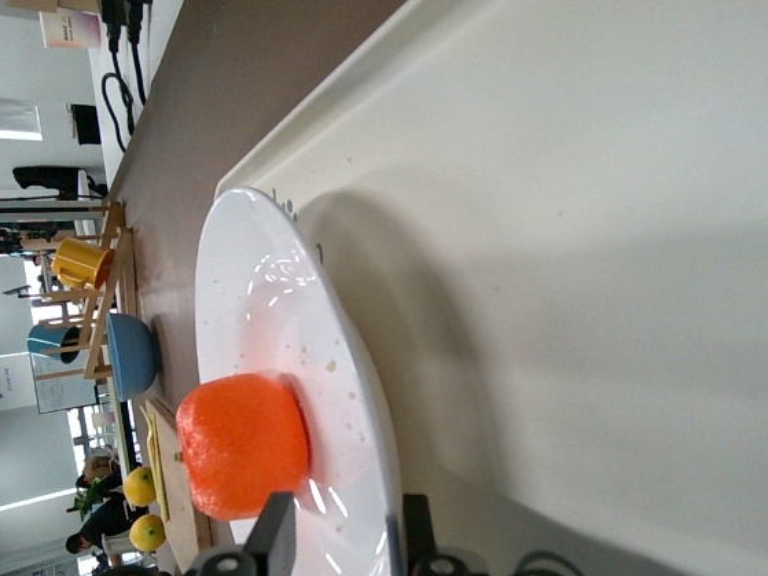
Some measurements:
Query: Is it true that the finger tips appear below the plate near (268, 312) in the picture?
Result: yes
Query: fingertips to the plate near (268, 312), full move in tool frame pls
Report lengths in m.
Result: left 0.047 meters, up 0.057 meters and forward 0.116 meters
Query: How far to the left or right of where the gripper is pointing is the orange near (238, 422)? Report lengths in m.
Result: left 0.055 meters
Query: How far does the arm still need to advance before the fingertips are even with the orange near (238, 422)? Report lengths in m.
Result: ~0.082 meters
